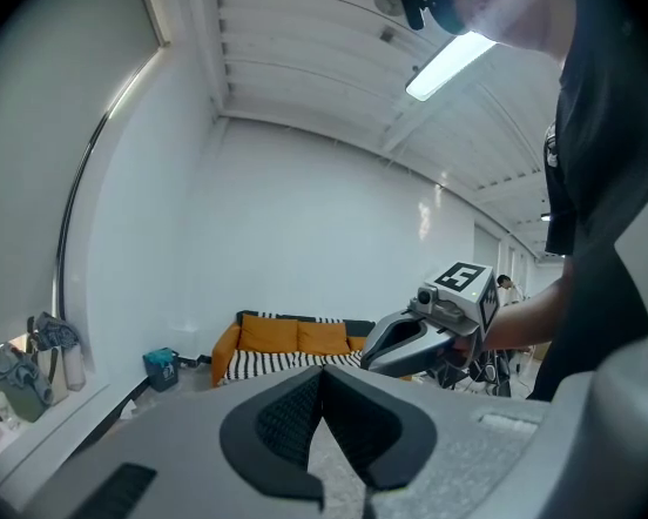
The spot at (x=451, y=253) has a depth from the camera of 2446 millimetres.
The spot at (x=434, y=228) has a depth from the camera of 2369 millimetres.
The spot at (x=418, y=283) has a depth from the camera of 2230 millimetres.
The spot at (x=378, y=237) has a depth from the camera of 2096 millimetres.
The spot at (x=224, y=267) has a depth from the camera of 1629 millimetres.
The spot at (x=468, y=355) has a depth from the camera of 161 millimetres.
